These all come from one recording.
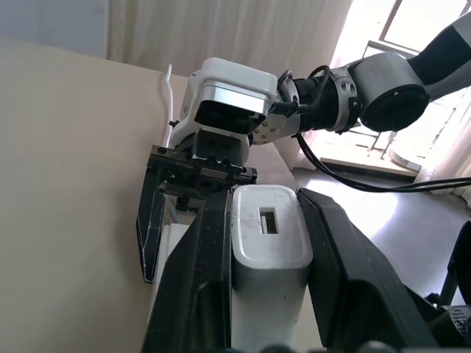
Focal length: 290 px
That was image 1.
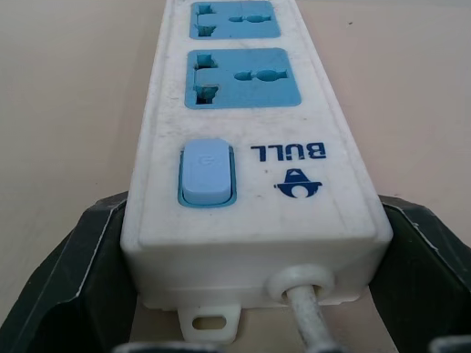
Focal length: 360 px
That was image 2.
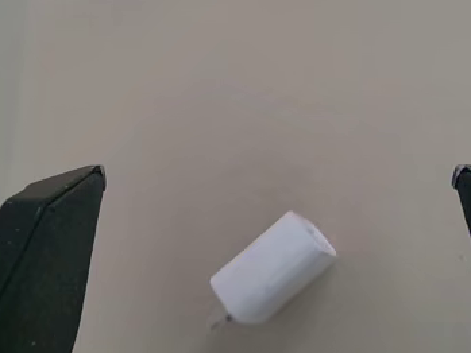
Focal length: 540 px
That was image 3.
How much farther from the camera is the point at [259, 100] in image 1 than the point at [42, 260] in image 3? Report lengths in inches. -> 3.9 in.
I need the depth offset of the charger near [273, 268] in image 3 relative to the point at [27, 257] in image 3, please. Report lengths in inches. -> 3.6 in.
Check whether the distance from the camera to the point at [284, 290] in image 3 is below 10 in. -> Yes.
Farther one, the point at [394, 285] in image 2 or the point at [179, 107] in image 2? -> The point at [179, 107] in image 2.
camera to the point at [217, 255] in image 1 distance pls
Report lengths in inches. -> 2.6 in.
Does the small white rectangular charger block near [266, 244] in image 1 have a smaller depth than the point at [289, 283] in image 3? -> Yes.
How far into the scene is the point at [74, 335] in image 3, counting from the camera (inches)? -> 3.4 in.
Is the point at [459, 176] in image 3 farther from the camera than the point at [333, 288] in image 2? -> Yes.
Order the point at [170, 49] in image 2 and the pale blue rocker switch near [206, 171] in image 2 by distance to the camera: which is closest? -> The pale blue rocker switch near [206, 171] in image 2.
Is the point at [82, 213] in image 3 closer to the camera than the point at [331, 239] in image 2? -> No.
